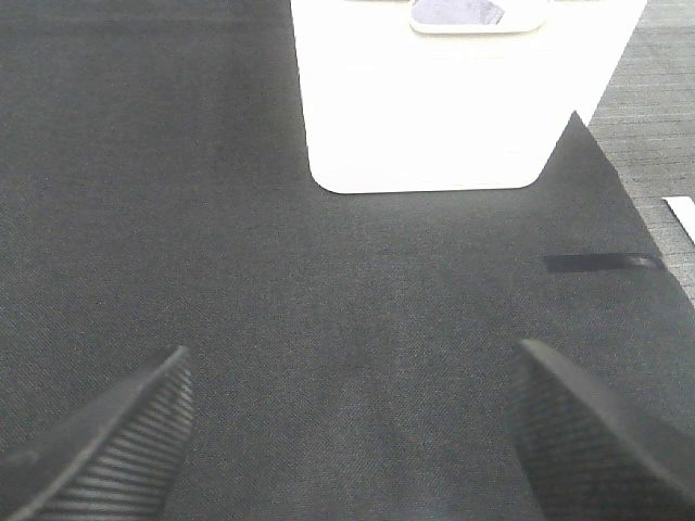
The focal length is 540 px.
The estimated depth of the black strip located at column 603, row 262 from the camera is 17.8 inches.
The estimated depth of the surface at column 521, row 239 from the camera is 18.3 inches.
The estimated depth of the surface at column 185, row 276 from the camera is 16.8 inches.
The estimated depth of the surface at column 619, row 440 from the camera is 3.1 inches.
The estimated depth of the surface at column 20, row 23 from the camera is 25.1 inches.
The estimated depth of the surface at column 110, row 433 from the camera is 3.2 inches.
